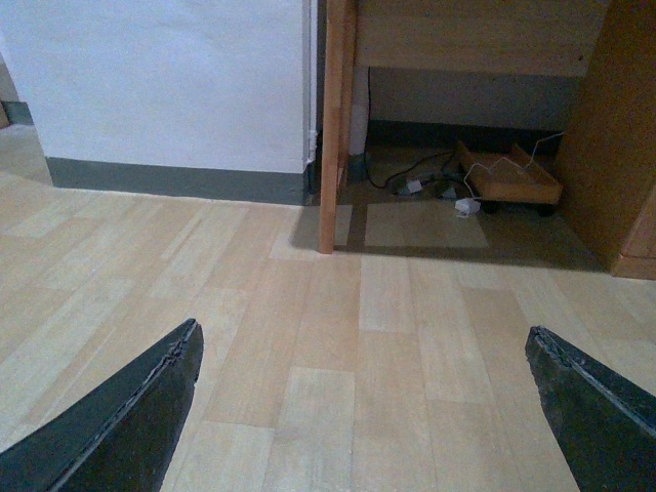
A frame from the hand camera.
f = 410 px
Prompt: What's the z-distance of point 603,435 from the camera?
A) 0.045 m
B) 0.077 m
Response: B

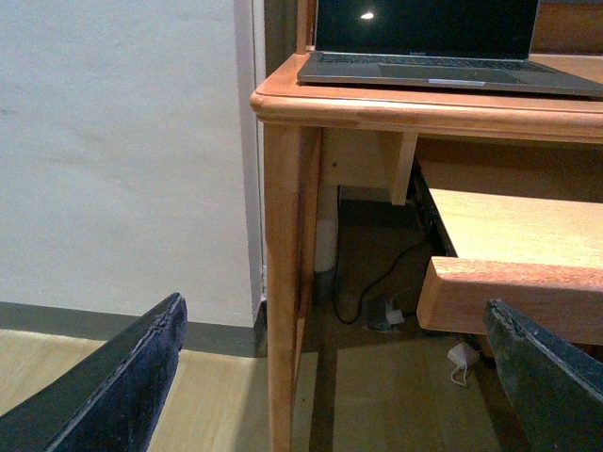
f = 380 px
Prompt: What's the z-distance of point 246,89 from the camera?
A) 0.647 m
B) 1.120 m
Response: A

